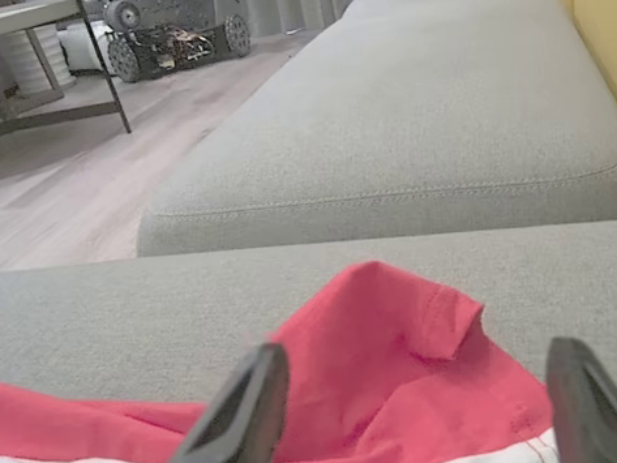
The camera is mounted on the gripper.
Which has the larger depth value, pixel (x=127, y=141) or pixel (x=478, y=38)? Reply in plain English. Pixel (x=127, y=141) lies farther out.
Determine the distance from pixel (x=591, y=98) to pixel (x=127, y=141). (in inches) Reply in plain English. About 76.5 inches apart.
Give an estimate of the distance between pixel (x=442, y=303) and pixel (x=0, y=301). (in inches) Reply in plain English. Approximately 15.3 inches.
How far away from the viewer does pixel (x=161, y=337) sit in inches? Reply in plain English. It's roughly 15.5 inches from the lens.
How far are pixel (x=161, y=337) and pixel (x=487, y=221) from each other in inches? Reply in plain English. Roughly 13.7 inches in a straight line.
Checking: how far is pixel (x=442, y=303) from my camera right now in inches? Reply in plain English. Close to 9.6 inches.
